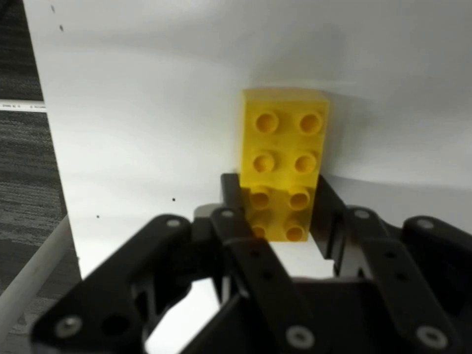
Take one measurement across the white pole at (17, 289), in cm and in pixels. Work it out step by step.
Real size ≈ 3.4 cm
Edge pixels: (10, 284), (30, 300)
Apparent size = √((30 − 10)² + (300 − 284)²) = 26 px
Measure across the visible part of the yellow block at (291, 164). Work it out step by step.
Real size ≈ 3.0 cm
Edge pixels: (241, 162), (319, 166)
Apparent size = √((319 − 241)² + (166 − 162)²) = 78 px
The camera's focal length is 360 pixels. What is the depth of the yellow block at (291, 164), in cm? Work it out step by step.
Distance = focal length × real size ÷ apparent size = 360 × 3.0 ÷ 78 = 13.8 cm
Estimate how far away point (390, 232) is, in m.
0.124
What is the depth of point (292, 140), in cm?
13.9
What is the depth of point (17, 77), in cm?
104.8
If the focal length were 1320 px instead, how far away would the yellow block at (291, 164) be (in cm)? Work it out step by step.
Distance = focal length × real size ÷ apparent size = 1320 × 3.0 ÷ 78 = 50.8 cm
